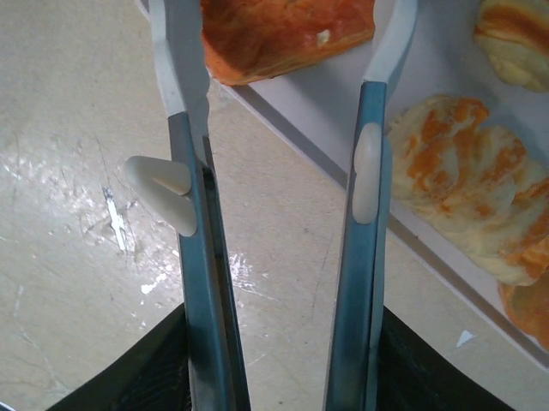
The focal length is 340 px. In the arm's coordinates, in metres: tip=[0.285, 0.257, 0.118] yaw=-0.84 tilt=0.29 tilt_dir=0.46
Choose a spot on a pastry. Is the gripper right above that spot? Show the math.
Pastry: pixel (511, 29)
Going straight down, the gripper lands at: (265, 221)
Error right in the picture ≈ 0.118 m
Error up in the picture ≈ 0.100 m
Picture right, in the arm's axes = (cos(yaw), sin(yaw)) = (cos(-0.84), sin(-0.84)) = (0.667, -0.745)
Picture up, in the arm's axes = (-sin(yaw), cos(yaw)) = (0.745, 0.667)
Move = error right × picture right + error up × picture up = 0.118 × (0.667, -0.745) + 0.100 × (0.745, 0.667) = (0.153, -0.021) m
Goal = tip + move = (0.285, 0.257) + (0.153, -0.021) = (0.438, 0.236) m
Distance to move = √(0.153² + (-0.021)²) = 0.154 m
Lined up (within 0.02 m)? 0.154 ≥ 0.02, so no
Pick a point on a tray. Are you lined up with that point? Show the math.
Tray: pixel (310, 104)
Going straight down, the gripper lands at: (265, 221)
Error right in the picture ≈ 0.025 m
Error up in the picture ≈ 0.067 m
Picture right, in the arm's axes = (cos(yaw), sin(yaw)) = (cos(-0.84), sin(-0.84)) = (0.667, -0.745)
Picture up, in the arm's axes = (-sin(yaw), cos(yaw)) = (0.745, 0.667)
Move = error right × picture right + error up × picture up = 0.025 × (0.667, -0.745) + 0.067 × (0.745, 0.667) = (0.067, 0.026) m
Goal = tip + move = (0.285, 0.257) + (0.067, 0.026) = (0.352, 0.283) m
Distance to move = √(0.067² + 0.026²) = 0.072 m
Lined up (within 0.02 m)? 0.072 ≥ 0.02, so no
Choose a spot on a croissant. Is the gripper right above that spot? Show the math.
Croissant: pixel (466, 175)
Going straight down, the gripper lands at: (265, 221)
Error right in the picture ≈ 0.092 m
Error up in the picture ≈ 0.032 m
Picture right, in the arm's axes = (cos(yaw), sin(yaw)) = (cos(-0.84), sin(-0.84)) = (0.667, -0.745)
Picture up, in the arm's axes = (-sin(yaw), cos(yaw)) = (0.745, 0.667)
Move = error right × picture right + error up × picture up = 0.092 × (0.667, -0.745) + 0.032 × (0.745, 0.667) = (0.085, -0.047) m
Goal = tip + move = (0.285, 0.257) + (0.085, -0.047) = (0.370, 0.210) m
Distance to move = √(0.085² + (-0.047)²) = 0.097 m
Lined up (within 0.02 m)? 0.097 ≥ 0.02, so no
